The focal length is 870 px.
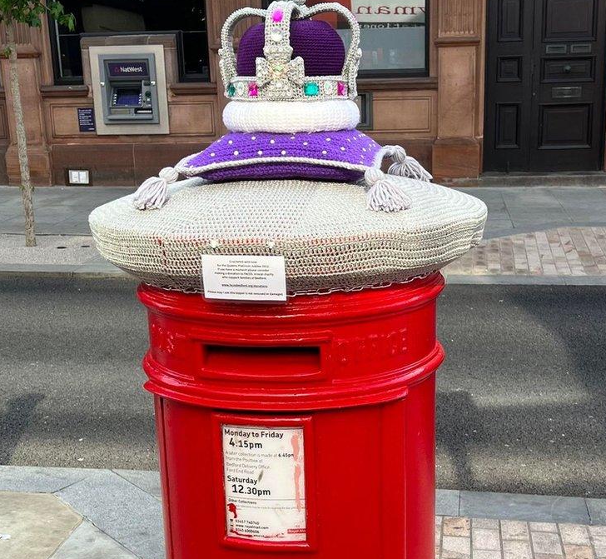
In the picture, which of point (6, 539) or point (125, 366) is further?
point (125, 366)

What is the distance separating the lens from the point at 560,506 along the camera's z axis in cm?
395

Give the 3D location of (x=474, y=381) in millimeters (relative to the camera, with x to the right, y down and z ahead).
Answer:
(1106, 657, 5637)

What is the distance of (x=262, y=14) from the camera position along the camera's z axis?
7.78ft

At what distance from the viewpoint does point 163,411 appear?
2.08 meters

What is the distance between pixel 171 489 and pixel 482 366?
4.08 meters

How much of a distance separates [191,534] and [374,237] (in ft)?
2.85

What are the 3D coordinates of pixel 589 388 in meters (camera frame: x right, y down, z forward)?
(1.80, 0.68, 5.47)

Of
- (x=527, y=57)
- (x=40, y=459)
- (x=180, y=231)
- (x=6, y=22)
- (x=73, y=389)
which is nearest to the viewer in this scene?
(x=180, y=231)

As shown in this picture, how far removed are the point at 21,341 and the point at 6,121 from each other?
308 inches

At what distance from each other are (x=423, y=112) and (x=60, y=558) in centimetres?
1025

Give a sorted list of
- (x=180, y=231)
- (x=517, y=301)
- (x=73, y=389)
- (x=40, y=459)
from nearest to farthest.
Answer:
(x=180, y=231) < (x=40, y=459) < (x=73, y=389) < (x=517, y=301)

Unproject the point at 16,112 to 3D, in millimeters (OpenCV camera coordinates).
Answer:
(-3209, -1872, 9629)

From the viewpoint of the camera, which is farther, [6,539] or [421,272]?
[6,539]

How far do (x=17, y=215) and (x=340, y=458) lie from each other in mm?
10334

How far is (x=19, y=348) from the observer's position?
6.48 meters

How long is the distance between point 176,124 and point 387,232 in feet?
38.4

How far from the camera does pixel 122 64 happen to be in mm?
12963

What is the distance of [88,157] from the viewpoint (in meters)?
13.3

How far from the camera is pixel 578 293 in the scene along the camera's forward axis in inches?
299

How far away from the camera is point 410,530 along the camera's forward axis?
2132 millimetres

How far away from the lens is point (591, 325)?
265 inches
